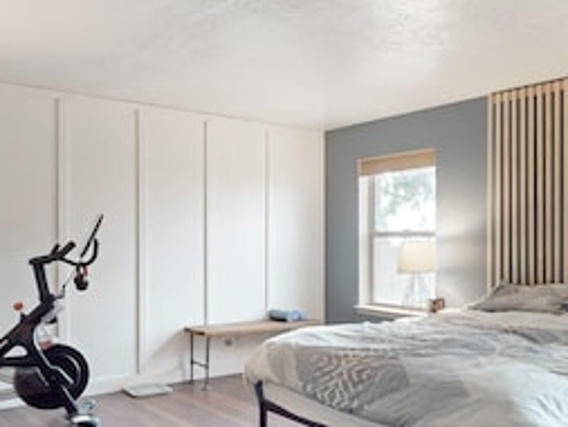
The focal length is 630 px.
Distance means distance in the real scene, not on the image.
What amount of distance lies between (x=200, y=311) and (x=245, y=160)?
149 cm

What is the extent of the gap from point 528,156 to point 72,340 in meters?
3.88

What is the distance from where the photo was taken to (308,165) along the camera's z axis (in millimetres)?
6656

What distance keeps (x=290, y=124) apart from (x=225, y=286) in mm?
1741

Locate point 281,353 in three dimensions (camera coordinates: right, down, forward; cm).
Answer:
(1, 75, 338)

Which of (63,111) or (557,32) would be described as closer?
(557,32)

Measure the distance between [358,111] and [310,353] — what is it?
306 centimetres

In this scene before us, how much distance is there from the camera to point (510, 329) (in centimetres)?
339

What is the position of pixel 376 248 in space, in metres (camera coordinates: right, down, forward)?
(0.94, 0.35, 6.16)

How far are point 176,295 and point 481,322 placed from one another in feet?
9.96

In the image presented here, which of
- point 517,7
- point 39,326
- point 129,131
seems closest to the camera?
point 517,7

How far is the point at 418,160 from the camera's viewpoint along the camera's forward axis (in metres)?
5.58

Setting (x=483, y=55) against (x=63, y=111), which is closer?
(x=483, y=55)

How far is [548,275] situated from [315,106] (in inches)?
98.0

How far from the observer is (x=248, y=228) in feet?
20.5

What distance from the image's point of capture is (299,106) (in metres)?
5.61

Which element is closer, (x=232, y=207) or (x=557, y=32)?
(x=557, y=32)

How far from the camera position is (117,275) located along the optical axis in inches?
220

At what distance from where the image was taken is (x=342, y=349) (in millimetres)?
3091

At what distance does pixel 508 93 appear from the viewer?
4.70 metres

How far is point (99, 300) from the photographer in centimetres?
551

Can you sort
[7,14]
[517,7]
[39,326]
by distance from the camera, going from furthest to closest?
[39,326], [7,14], [517,7]

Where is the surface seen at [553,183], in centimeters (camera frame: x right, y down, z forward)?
(198, -22, 431)
